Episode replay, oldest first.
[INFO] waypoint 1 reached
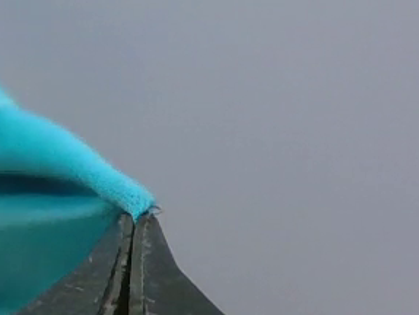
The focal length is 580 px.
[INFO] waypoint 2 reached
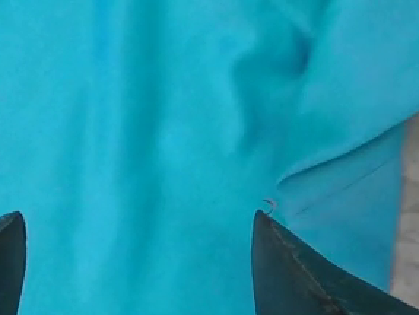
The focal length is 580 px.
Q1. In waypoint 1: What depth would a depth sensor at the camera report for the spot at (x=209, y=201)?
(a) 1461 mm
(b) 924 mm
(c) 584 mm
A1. c

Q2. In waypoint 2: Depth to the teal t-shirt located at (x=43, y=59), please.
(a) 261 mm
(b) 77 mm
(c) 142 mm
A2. a

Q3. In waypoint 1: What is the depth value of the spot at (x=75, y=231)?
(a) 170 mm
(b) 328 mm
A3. a

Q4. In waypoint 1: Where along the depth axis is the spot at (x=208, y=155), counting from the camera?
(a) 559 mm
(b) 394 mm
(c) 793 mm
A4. a

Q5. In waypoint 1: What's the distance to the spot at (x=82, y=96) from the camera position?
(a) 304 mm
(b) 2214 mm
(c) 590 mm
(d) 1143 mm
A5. c

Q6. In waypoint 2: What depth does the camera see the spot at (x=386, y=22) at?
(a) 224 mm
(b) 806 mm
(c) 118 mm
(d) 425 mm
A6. a

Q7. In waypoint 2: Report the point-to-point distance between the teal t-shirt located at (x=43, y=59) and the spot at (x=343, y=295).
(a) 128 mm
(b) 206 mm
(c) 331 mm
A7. b

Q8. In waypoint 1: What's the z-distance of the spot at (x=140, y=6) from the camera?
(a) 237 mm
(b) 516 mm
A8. b

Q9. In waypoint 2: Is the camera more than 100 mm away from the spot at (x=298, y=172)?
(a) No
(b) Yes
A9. b

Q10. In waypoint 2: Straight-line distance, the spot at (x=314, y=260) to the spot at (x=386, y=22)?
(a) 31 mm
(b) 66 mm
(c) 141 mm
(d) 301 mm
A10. c

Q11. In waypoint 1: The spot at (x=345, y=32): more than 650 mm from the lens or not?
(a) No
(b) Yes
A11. a

